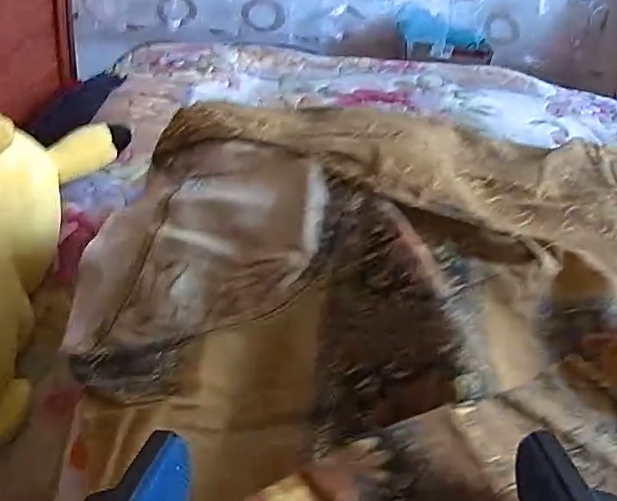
1. Give a pixel on a golden-brown patterned cloth, and its distance along the optical axis in m.
544,277, 0.285 m
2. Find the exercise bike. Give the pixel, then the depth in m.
not in this picture
